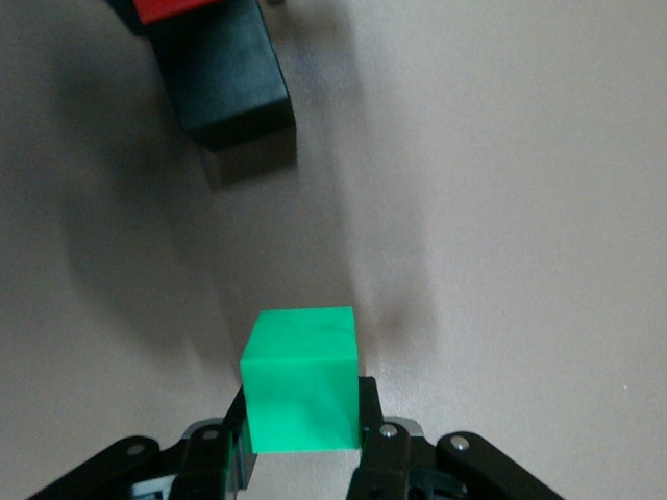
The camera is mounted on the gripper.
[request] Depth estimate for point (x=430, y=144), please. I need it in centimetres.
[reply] Close to 16.3 cm.
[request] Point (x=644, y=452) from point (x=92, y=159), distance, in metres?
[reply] Straight line: 0.264 m.
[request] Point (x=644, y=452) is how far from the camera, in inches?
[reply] Its depth is about 7.0 in.
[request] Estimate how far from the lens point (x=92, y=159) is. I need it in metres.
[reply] It's roughly 0.157 m from the lens.
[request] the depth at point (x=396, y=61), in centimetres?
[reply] 15.9 cm, roughly.
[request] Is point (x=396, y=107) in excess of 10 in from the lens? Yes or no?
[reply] no
